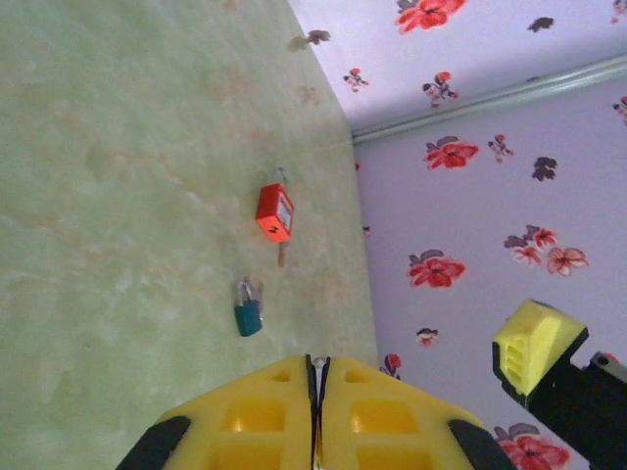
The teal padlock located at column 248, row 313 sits 306 mm from the camera.
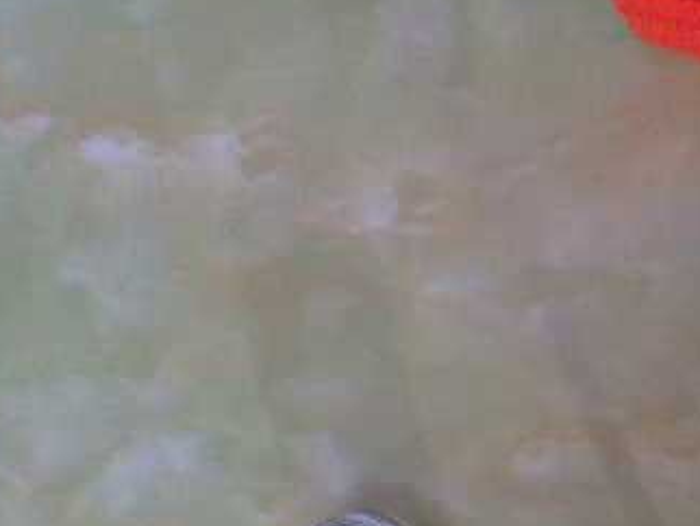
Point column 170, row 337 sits 145 mm from the camera.
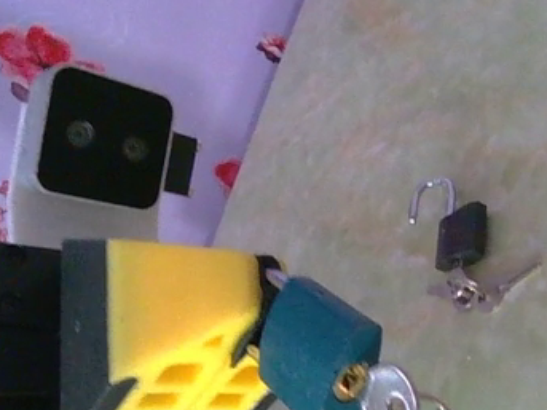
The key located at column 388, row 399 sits 108 mm from the camera.
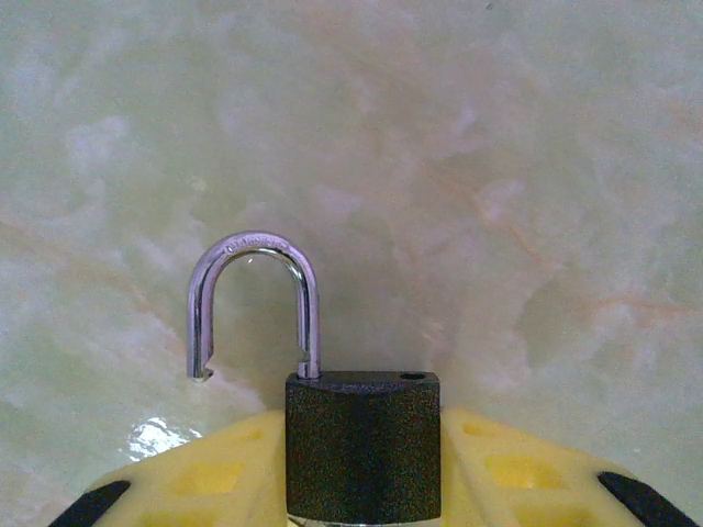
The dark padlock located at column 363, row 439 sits 81 mm from the camera.
